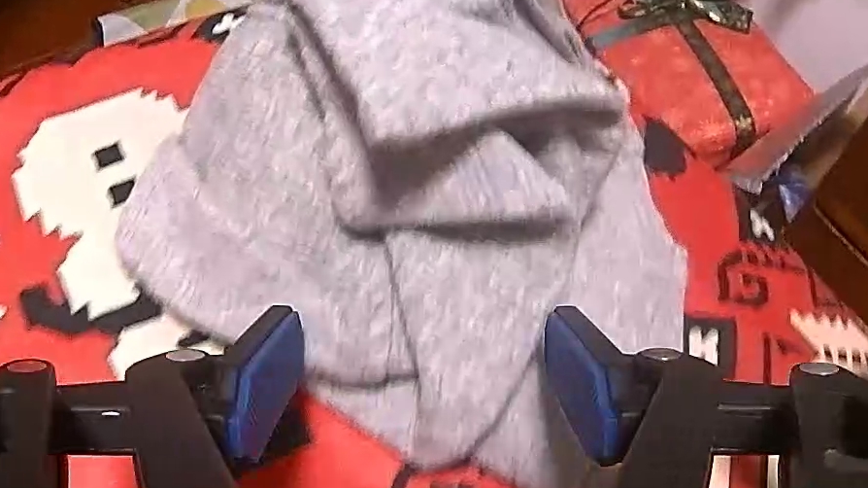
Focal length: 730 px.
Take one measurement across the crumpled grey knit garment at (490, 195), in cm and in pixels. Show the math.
Physical size ~ 15.9 cm
Edges: (231, 33), (683, 316)
Size in pixels = sqrt((683 - 231)**2 + (316 - 33)**2) = 533 px
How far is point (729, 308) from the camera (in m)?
0.219
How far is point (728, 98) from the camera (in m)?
0.740
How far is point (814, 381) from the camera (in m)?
0.088
